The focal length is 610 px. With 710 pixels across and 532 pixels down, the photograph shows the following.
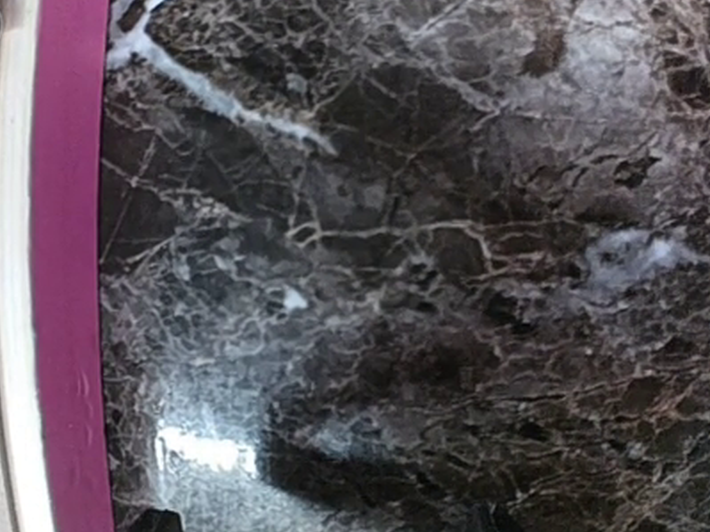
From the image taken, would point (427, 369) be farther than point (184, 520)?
No

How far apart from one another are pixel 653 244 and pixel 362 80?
53mm

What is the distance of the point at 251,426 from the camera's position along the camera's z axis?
11.0cm

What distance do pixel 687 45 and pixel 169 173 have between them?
91 mm

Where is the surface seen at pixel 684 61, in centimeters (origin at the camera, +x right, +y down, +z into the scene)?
(5.0, -3.0, 8.0)

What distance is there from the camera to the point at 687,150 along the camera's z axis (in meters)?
0.082

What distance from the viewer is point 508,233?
0.301 feet

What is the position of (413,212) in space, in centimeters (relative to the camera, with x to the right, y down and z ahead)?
(0.9, -0.8, 9.6)

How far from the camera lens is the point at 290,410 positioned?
0.107 metres

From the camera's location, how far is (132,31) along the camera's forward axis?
10.5 cm

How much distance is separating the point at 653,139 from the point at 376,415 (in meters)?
0.063

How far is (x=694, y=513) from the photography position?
0.088 metres

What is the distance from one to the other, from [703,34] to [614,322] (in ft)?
0.153

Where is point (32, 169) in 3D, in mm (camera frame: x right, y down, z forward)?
(-58, -17, 98)

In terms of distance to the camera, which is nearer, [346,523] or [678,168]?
[678,168]

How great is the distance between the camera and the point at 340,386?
0.104 metres

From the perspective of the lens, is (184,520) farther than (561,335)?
Yes

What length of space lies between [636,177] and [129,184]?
0.089 m

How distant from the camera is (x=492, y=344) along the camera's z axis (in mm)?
95

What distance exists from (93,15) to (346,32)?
5.1cm

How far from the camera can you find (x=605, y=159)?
86 mm
